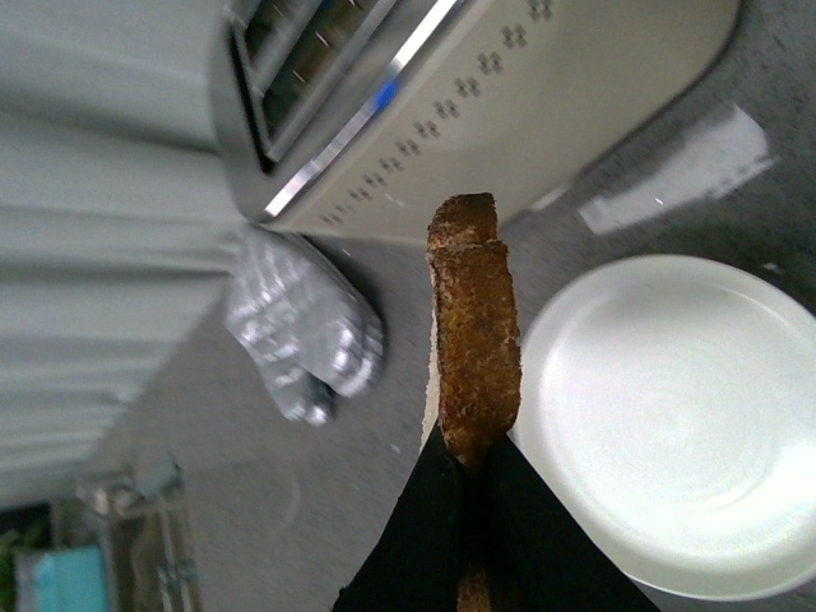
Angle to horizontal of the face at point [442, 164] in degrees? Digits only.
89
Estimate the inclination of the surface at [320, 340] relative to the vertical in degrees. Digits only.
82
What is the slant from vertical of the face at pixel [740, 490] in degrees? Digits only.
89
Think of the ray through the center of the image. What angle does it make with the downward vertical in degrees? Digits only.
47
